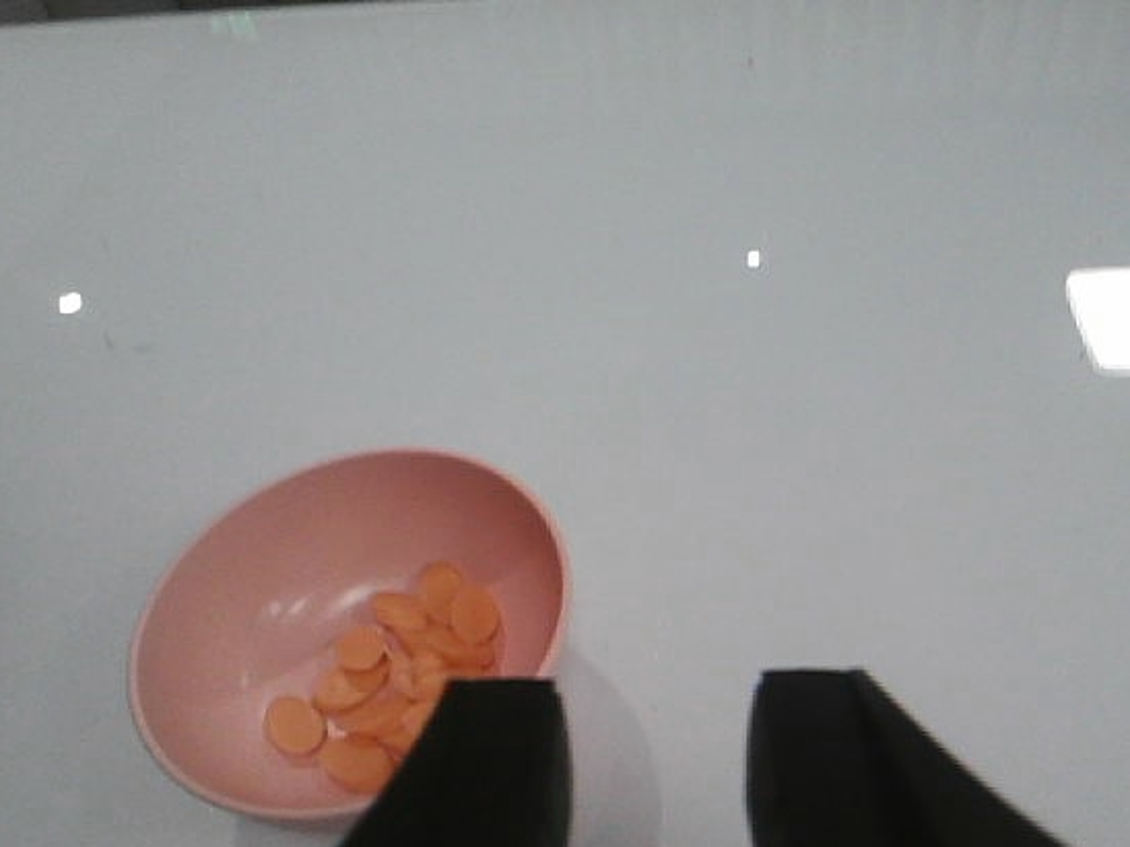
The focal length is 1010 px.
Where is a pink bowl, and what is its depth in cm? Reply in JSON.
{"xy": [244, 617], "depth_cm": 34.8}
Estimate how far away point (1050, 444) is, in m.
0.412
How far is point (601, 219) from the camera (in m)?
0.540
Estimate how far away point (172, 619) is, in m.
0.324
